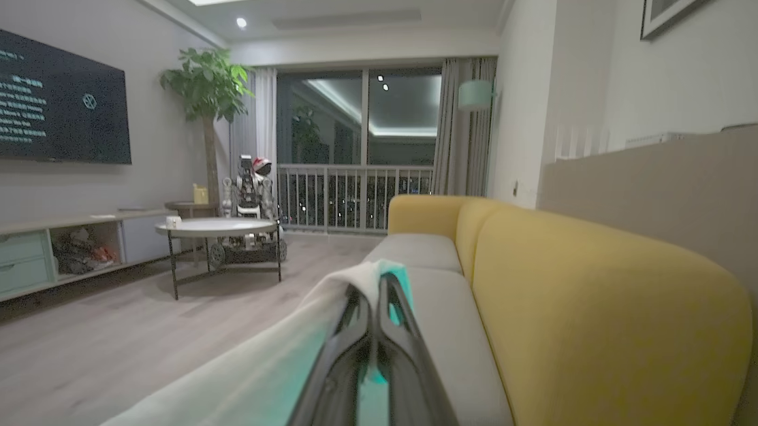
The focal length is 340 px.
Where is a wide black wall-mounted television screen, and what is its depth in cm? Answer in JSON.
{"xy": [28, 90], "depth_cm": 177.2}
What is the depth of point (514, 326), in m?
0.788
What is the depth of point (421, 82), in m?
3.275
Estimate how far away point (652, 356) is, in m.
0.484
